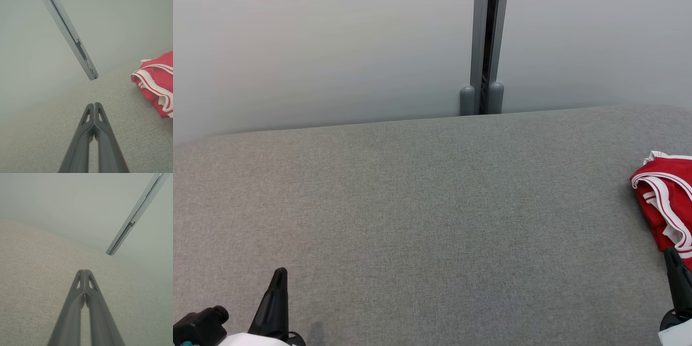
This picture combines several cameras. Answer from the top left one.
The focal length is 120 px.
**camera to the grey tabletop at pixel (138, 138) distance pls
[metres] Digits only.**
0.205

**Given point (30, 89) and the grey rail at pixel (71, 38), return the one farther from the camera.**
point (30, 89)

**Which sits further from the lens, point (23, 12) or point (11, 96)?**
point (11, 96)

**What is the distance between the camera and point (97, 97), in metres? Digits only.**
0.364

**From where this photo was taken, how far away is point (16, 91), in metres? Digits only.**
0.853

